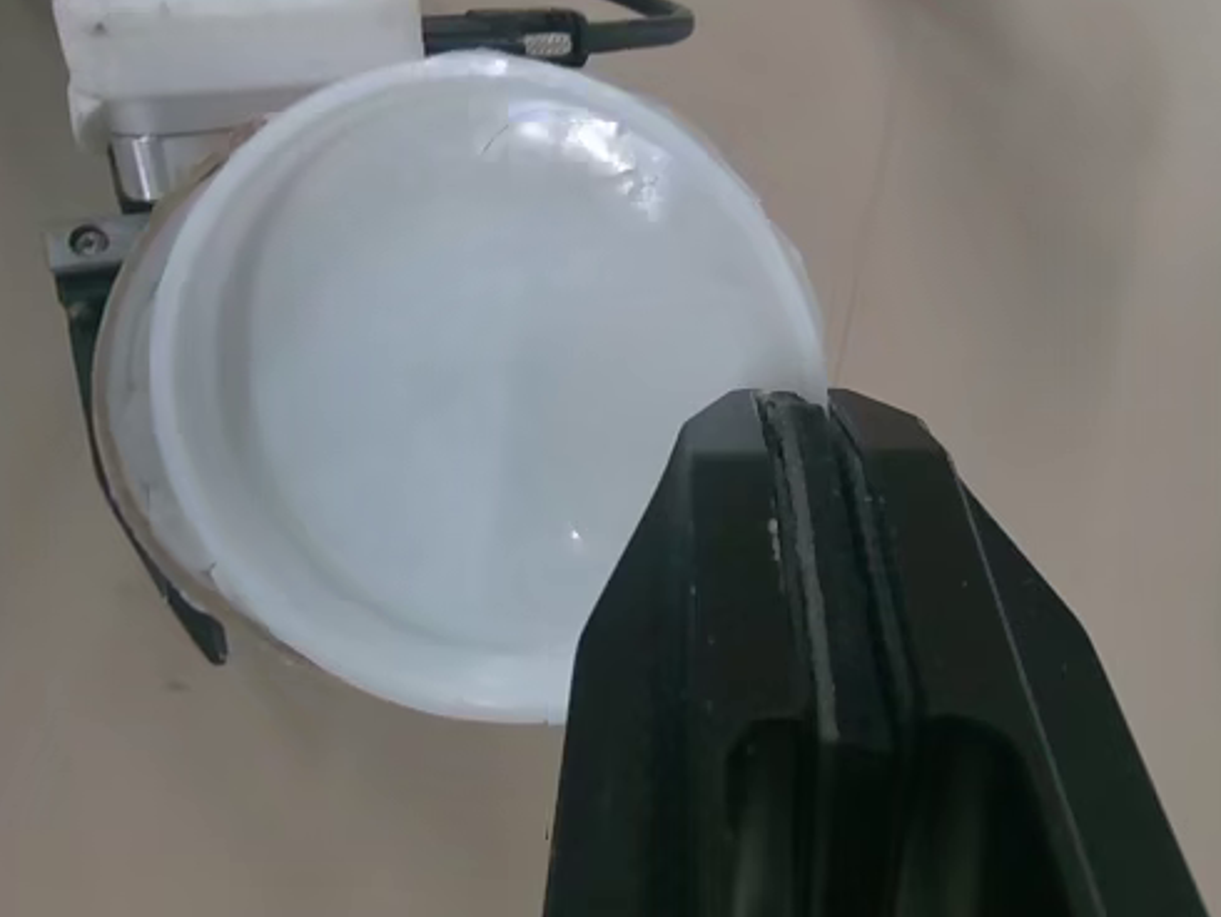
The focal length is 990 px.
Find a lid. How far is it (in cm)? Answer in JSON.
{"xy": [454, 295], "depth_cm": 10.8}
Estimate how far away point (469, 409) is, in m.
0.109
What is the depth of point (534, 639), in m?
0.107
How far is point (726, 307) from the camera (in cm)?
10.8
